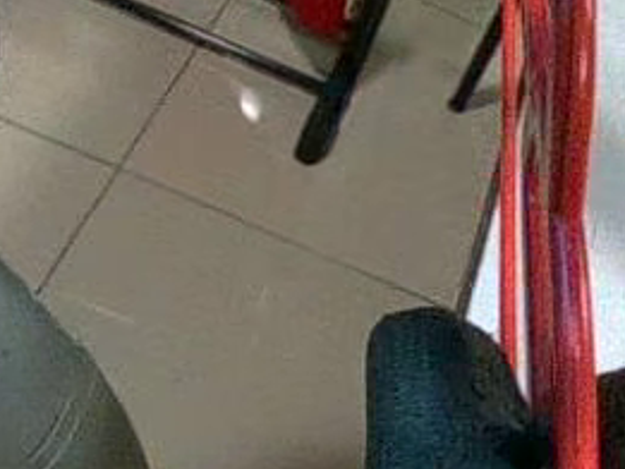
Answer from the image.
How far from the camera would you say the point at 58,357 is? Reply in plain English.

In camera coordinates, the point at 58,357 has a depth of 47.9 cm.

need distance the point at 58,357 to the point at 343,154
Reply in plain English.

Straight-line distance, the point at 58,357 to the point at 343,154: 84.8 cm.

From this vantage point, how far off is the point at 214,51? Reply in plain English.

From the viewpoint of this photo, the point at 214,51 is 135.5 cm away.

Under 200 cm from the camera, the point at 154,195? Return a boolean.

True

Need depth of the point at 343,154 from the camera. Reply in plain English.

The distance between the lens and the point at 343,154 is 129.5 cm.

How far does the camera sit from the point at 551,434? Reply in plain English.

The camera is separated from the point at 551,434 by 7.1 cm.

